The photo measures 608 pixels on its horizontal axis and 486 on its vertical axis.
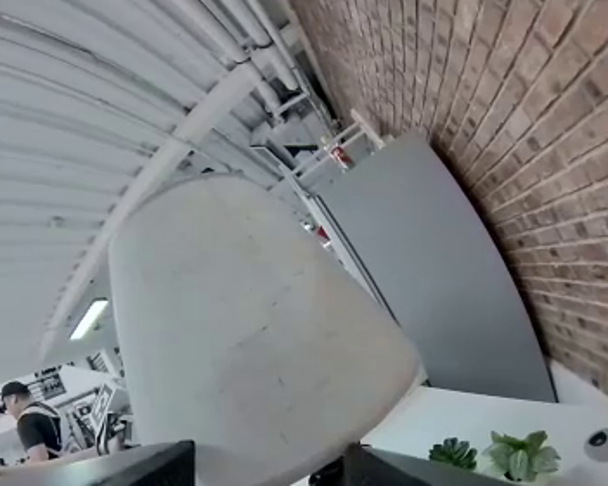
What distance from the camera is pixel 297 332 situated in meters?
0.095

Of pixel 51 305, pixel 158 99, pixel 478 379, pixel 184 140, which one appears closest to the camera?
pixel 478 379

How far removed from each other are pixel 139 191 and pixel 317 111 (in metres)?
1.773

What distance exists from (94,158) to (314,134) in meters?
2.094

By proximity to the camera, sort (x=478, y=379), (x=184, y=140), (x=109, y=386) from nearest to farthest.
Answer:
1. (x=109, y=386)
2. (x=478, y=379)
3. (x=184, y=140)

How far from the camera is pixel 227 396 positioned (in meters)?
0.082

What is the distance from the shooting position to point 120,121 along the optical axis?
1729 mm

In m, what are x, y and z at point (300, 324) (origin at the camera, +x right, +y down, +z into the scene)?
(-0.001, 0.031, 0.097)

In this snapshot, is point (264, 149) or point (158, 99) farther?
point (264, 149)

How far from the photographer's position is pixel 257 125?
2.744 m

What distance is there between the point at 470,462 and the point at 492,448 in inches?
1.59

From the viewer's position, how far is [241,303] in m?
0.100

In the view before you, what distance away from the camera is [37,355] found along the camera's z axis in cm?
285.9

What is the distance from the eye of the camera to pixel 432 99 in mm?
939

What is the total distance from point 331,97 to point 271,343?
271.5 centimetres

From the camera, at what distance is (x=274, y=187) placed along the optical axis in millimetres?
4030

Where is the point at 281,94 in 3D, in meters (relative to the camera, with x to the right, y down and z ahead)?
(-0.158, -1.251, 2.165)

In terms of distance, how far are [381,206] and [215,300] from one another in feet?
3.482

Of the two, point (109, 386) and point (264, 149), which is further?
point (264, 149)

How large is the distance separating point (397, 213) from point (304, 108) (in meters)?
1.767

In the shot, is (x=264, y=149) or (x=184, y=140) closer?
(x=184, y=140)

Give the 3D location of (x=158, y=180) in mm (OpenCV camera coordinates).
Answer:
(-1283, -623, 2213)

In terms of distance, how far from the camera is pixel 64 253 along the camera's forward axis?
7.279ft
